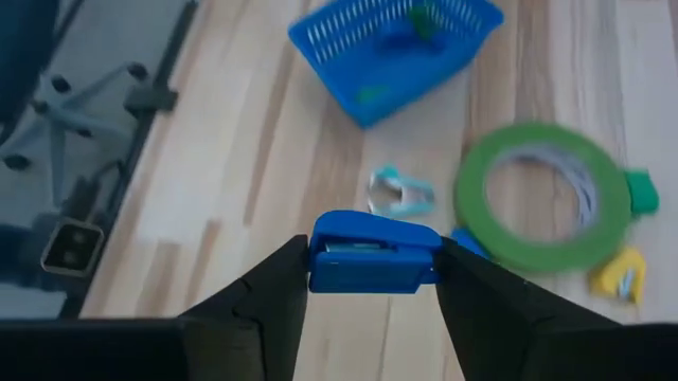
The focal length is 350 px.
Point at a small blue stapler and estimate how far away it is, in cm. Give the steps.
Pixel: (373, 252)
Edge pixels: (310, 252), (436, 252)
Size in pixels = 436 - 310 = 126 px
Physical size ~ 3.6 cm
Depth = focal length * physical size / size in pixels = 350 * 3.6 / 126 = 10.0 cm
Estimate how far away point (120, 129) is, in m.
0.375
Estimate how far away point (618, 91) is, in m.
0.300
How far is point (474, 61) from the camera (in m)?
0.332
